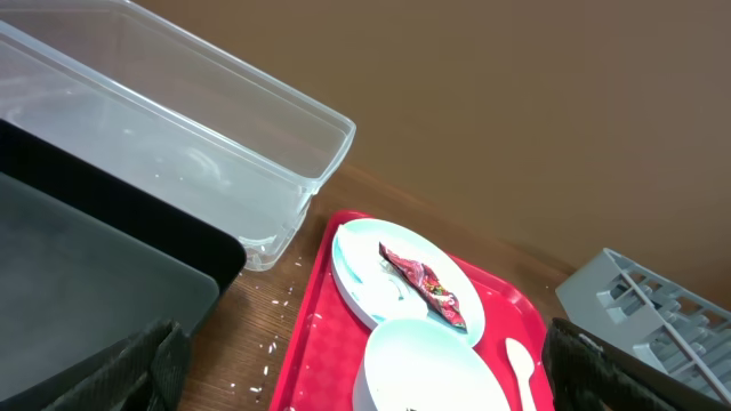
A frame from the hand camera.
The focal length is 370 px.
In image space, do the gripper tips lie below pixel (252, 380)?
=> No.
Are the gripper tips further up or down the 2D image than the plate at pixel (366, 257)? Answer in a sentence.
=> The gripper tips are further down in the 2D image.
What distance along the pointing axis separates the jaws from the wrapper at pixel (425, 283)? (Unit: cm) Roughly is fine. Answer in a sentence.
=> Along where the gripper points, the separation between its tips and the wrapper at pixel (425, 283) is 25 centimetres.
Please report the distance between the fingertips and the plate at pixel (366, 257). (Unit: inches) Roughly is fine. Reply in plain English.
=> Straight-line range from the fingertips to the plate at pixel (366, 257): 13 inches.
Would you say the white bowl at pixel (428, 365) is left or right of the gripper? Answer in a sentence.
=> To line up with the white bowl at pixel (428, 365), the gripper must shift right.
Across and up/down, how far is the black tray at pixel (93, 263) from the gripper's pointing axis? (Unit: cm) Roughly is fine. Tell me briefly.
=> Shift 19 centimetres left and 8 centimetres down.
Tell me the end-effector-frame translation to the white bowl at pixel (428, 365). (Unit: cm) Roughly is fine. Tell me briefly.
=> Move 5 centimetres right, 17 centimetres down and 14 centimetres forward.
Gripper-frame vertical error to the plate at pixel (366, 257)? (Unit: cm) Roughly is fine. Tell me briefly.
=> The gripper should go 16 centimetres down.
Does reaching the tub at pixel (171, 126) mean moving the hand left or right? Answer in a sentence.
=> In the photo, the tub at pixel (171, 126) is found to the left of the gripper.
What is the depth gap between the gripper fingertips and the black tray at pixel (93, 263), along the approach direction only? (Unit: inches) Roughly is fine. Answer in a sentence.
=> Projected onto the approach axis, the distance from the fingertips to the black tray at pixel (93, 263) comes to 6 inches.
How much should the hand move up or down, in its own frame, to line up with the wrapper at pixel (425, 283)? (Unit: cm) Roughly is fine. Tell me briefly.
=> Go 18 centimetres down.
